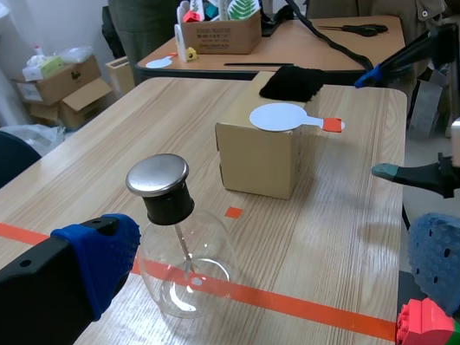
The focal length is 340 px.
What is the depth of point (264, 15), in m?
1.073
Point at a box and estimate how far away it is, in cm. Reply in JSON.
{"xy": [220, 36], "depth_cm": 87.6}
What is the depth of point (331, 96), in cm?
67.7
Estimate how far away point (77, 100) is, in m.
2.048
